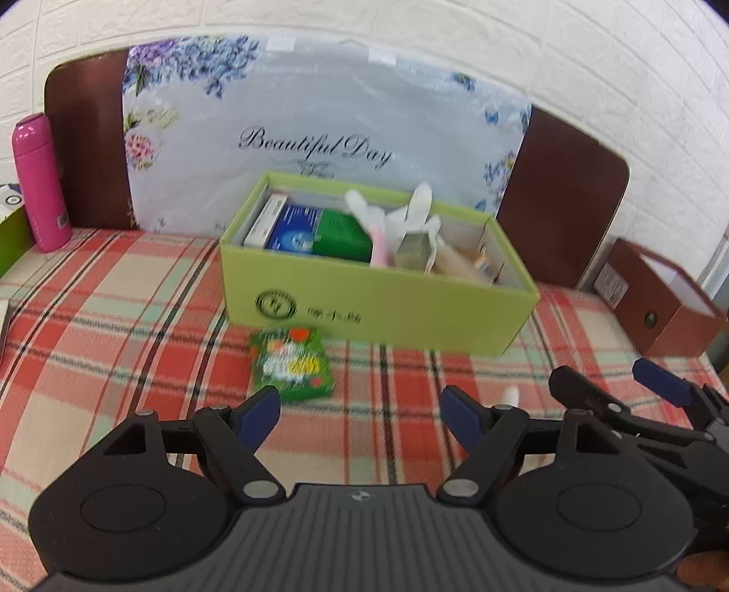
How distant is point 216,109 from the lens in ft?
0.982

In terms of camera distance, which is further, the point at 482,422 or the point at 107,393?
the point at 107,393

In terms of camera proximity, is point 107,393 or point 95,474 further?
point 107,393

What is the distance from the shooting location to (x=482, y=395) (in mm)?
295

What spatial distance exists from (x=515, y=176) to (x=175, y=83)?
419mm

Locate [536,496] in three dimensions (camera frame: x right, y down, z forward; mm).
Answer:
(35, 37, 52)

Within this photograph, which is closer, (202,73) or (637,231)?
(202,73)

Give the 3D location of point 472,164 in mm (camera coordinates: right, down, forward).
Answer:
(133, -171, 360)

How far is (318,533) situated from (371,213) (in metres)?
0.299

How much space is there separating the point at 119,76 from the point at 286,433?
1.414 feet

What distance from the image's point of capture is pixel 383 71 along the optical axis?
0.290 m

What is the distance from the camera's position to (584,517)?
0.142 ft

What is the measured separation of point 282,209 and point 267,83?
0.144 metres

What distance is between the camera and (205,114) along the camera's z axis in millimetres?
301

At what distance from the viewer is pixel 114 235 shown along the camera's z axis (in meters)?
0.365

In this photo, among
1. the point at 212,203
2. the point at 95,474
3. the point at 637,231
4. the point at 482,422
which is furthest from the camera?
the point at 637,231

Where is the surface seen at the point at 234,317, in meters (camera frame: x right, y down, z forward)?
(-0.112, 0.008, 0.289)

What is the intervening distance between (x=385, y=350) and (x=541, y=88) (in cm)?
37.3

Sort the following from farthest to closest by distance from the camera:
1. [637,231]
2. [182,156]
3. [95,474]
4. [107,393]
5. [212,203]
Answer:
1. [637,231]
2. [212,203]
3. [182,156]
4. [107,393]
5. [95,474]

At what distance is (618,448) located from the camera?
0.211 ft

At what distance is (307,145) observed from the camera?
0.340 meters

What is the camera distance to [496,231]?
36.2cm

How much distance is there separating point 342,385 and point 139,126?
14.53 inches
